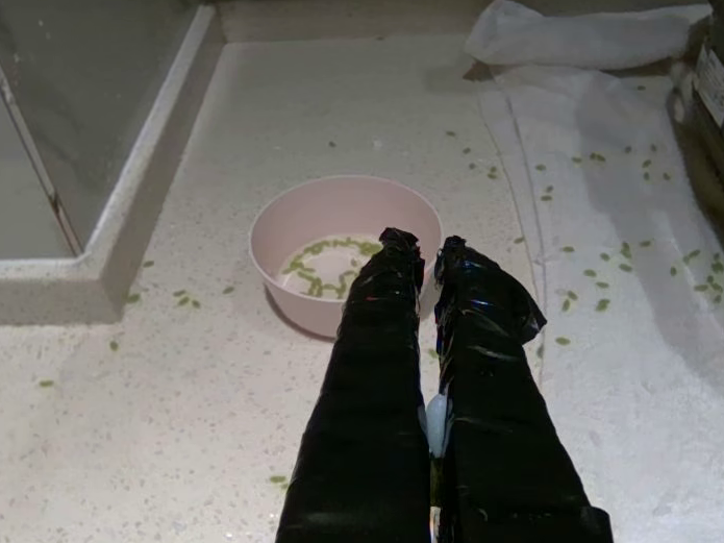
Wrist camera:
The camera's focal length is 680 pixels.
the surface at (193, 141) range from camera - 22.7 inches.
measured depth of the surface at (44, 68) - 15.0 inches.
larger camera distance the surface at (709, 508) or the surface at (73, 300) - The surface at (73, 300).
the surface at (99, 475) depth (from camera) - 13.8 inches.
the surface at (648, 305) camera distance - 16.7 inches.
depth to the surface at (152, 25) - 21.6 inches.
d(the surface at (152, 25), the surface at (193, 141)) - 3.7 inches.
